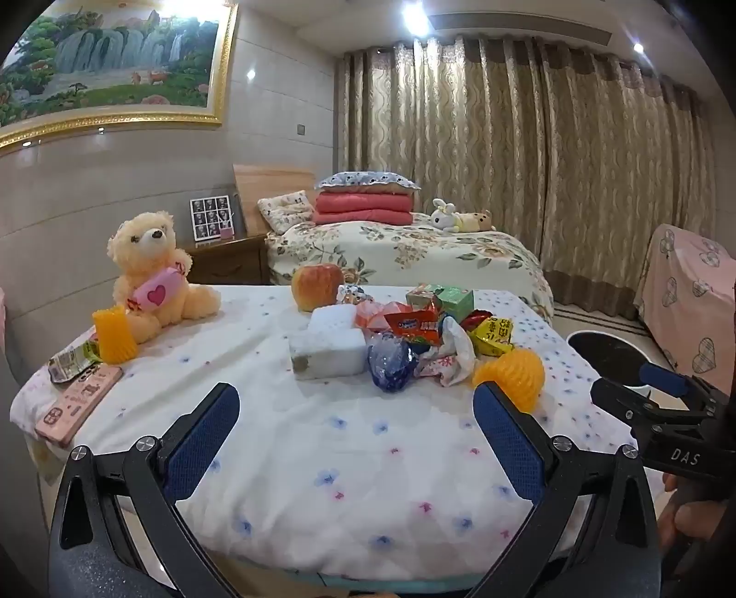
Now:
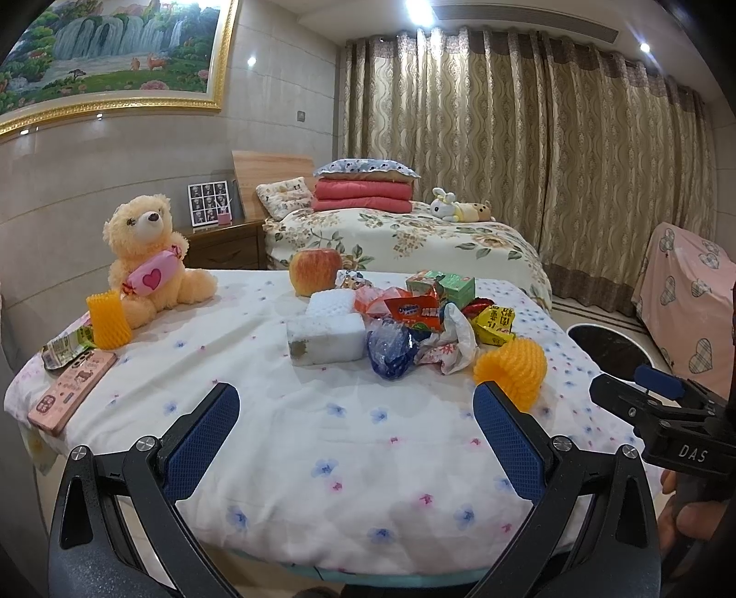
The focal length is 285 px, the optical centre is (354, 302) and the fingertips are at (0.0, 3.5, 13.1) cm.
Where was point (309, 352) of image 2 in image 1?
[311, 367]
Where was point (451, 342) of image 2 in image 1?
[450, 355]
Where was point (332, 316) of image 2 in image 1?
[334, 331]
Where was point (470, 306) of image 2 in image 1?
[469, 318]
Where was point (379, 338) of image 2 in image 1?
[379, 353]
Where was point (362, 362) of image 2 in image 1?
[363, 376]
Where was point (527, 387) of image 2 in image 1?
[525, 396]
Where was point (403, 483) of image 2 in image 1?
[403, 492]
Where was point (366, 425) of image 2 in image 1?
[368, 436]
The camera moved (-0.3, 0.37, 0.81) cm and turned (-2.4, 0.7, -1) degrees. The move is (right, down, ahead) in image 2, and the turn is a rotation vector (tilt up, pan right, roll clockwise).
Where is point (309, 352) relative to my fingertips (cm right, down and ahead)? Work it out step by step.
In image 1: (311, 367)
Lens distortion: small
Without the rotation = (311, 367) rotated by (2.4, -0.7, 1) degrees = (307, 354)
Parallax in x = 307 - 309 = -2 px, too small to triangulate
Depth ≈ 28.4 cm
Right of the camera ≈ -4.6 cm
Down from the camera ≈ 5.1 cm
Offset = (right, down, depth) - fingertips = (-4.6, 5.1, 28.4) - (0.0, 3.5, 13.1) = (-4.6, 1.6, 15.3) cm
Between the fingers? no
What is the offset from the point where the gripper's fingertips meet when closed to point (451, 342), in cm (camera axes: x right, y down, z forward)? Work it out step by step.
In image 1: (450, 355)
Lens distortion: small
Without the rotation = (450, 355) rotated by (2.4, -0.7, 1) degrees = (445, 344)
Parallax in x = 445 - 451 = -6 px, too small to triangulate
Depth ≈ 28.5 cm
Right of the camera ≈ 10.2 cm
Down from the camera ≈ 4.2 cm
Offset = (right, down, depth) - fingertips = (10.2, 4.2, 28.5) - (0.0, 3.5, 13.1) = (10.2, 0.7, 15.4) cm
Between the fingers? no
